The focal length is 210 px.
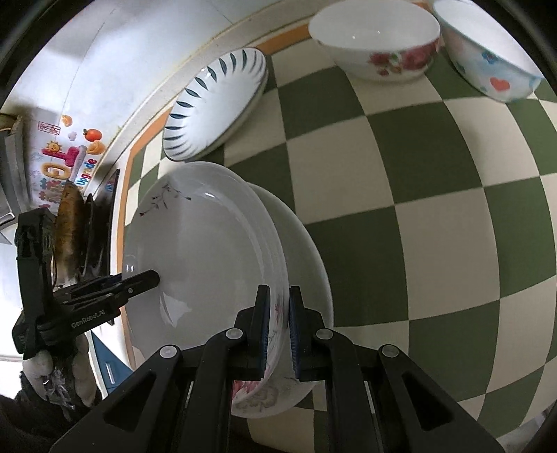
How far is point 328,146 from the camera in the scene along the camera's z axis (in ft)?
0.539

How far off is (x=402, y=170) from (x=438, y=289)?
87 millimetres

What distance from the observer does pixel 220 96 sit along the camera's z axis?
0.811 ft

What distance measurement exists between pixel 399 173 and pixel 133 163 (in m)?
0.491

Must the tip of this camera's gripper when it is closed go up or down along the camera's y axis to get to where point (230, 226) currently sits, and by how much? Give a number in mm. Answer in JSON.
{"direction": "up", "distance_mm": 44}

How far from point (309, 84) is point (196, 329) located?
10.16 inches

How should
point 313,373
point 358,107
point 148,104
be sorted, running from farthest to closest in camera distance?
point 148,104 → point 358,107 → point 313,373

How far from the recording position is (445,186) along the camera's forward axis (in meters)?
0.115

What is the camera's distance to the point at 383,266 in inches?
5.28

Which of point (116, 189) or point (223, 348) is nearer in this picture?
point (223, 348)

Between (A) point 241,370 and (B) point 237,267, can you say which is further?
(B) point 237,267

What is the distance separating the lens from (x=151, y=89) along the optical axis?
0.310 metres

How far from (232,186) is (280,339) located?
101 millimetres

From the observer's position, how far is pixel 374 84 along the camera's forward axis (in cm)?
14.6

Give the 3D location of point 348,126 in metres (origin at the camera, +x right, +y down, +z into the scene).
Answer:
(0.059, -0.092, 0.157)

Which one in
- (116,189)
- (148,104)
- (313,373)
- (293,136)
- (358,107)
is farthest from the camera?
(116,189)

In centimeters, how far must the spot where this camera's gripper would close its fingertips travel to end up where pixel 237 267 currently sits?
4.4

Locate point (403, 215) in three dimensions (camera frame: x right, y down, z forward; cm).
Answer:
(8.7, -1.4, 13.0)

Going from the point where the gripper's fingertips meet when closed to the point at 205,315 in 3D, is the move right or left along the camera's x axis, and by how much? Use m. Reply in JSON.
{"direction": "left", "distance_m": 0.061}

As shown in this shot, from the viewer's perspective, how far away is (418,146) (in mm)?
127

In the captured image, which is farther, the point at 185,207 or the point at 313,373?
the point at 185,207

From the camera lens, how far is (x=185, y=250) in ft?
0.600

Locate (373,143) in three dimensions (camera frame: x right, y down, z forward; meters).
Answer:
(0.075, -0.072, 0.146)

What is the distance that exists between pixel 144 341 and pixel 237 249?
143mm

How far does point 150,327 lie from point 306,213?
186 mm

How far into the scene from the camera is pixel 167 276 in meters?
0.187

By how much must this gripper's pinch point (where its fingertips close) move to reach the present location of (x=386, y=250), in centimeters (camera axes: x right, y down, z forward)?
(7.3, -2.7, 0.5)
